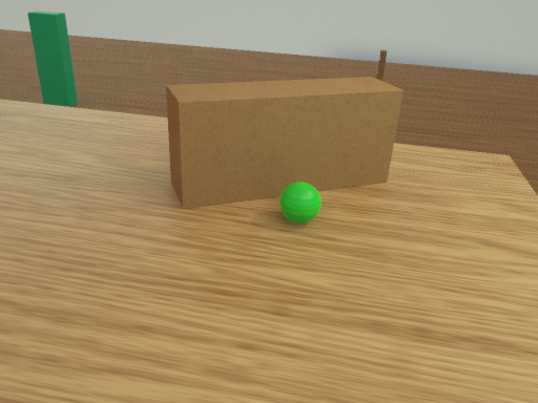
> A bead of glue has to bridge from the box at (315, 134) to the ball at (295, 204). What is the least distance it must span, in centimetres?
3.6
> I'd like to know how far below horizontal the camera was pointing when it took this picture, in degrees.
27
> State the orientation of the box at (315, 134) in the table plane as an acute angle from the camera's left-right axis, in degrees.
21
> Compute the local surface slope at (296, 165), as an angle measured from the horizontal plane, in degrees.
90
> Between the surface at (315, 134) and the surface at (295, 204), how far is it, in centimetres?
10.0
